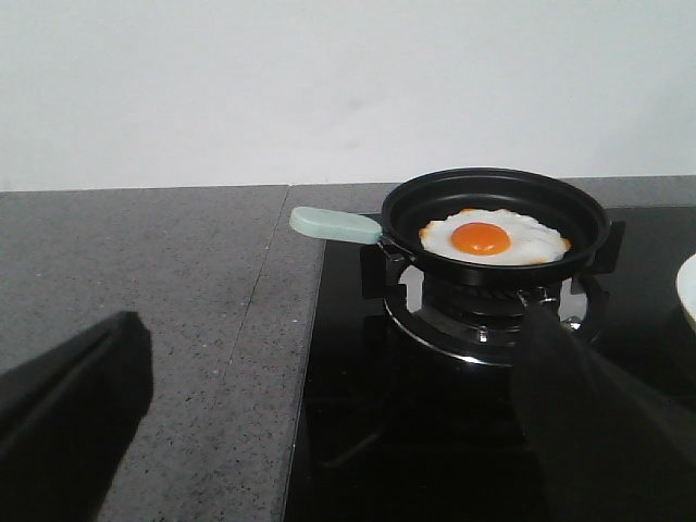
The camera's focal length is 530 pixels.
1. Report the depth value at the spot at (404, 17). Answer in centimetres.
60.0 centimetres
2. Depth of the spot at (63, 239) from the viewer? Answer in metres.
0.592 metres
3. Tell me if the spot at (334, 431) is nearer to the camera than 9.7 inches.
No
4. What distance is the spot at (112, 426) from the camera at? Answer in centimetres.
8.5 centimetres
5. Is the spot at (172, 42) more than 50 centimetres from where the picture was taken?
Yes
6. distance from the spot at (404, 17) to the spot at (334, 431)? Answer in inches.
18.0 inches
